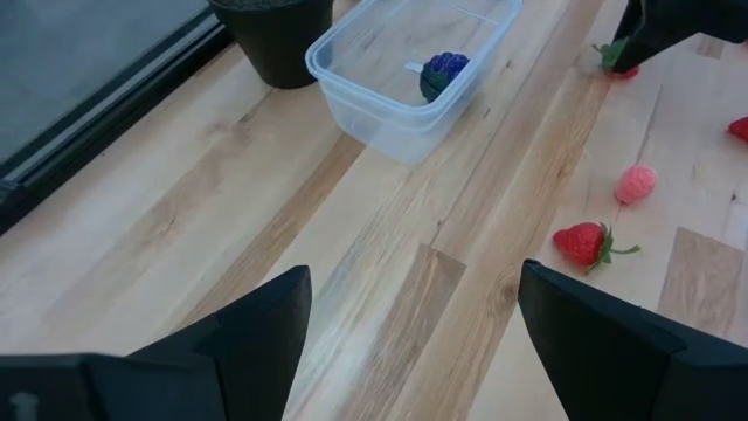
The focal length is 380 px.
For the arm to point straight at the black plant pot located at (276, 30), its up/down shift in the gripper's own frame is 9 cm up.
Measured against the red strawberry located at (582, 241) and the small strawberry located at (611, 50), the gripper tips sit closer to the red strawberry.
